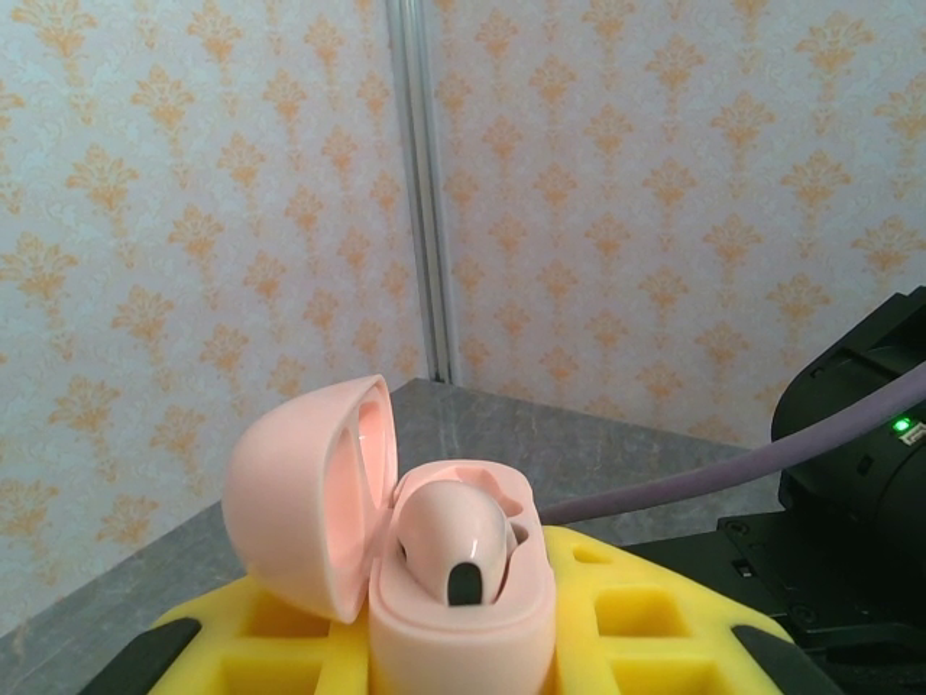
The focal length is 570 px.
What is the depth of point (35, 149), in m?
0.445
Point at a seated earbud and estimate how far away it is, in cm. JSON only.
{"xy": [457, 542], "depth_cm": 5.7}
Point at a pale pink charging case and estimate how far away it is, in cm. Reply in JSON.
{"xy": [313, 498], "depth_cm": 5.5}
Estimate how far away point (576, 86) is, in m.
0.661
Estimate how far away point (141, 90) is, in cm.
50.2
